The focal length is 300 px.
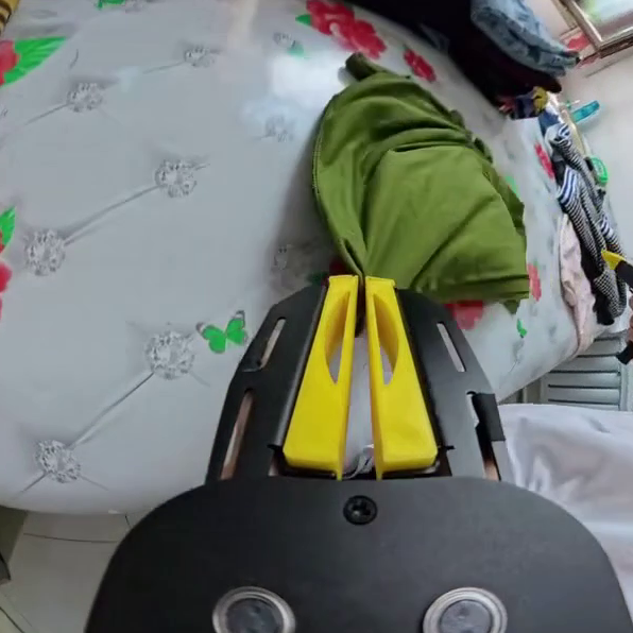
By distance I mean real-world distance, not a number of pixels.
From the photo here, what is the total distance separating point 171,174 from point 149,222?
0.158 feet

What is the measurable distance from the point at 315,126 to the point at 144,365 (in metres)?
0.301

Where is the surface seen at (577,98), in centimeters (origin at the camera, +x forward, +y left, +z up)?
(127.5, -194.4, 164.2)

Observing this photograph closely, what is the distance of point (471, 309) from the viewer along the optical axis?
0.397 metres

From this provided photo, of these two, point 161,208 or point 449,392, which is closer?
point 449,392

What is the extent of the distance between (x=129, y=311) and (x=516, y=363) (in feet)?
1.831

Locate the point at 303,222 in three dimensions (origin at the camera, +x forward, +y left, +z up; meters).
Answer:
(0.287, 0.015, 0.092)

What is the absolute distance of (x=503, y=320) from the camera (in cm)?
44.2

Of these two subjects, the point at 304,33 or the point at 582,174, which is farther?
the point at 582,174

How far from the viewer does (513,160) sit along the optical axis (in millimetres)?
569

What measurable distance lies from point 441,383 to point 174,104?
0.321 meters

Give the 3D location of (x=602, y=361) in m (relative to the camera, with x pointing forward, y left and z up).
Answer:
(1.416, -1.915, -0.386)

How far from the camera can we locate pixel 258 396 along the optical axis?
0.260 feet

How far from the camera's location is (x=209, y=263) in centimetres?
24.3

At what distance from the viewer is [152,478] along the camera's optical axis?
0.656 feet

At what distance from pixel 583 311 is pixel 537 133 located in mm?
674

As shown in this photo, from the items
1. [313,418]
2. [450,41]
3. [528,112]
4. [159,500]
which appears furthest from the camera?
[528,112]

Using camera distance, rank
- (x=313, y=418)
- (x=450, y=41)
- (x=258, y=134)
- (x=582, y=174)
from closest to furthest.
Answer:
(x=313, y=418) < (x=258, y=134) < (x=450, y=41) < (x=582, y=174)

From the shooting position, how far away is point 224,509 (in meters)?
0.053

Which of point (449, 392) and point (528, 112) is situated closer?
point (449, 392)

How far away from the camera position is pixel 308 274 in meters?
0.285

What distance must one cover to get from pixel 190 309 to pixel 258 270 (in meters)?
0.068

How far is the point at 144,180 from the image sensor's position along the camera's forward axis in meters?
0.220
